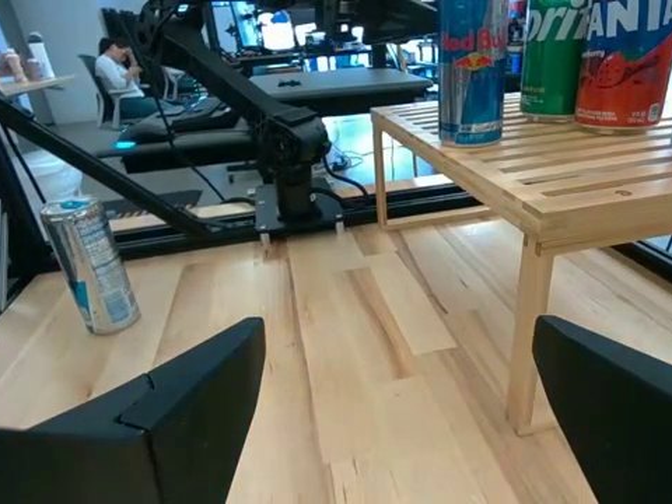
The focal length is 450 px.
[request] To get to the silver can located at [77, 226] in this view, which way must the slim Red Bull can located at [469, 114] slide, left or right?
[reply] Left
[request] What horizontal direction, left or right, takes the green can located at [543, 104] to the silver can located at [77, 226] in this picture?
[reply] Left
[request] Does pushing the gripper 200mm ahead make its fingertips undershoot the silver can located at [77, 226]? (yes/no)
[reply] Yes
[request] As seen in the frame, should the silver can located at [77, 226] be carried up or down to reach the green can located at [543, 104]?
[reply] Up
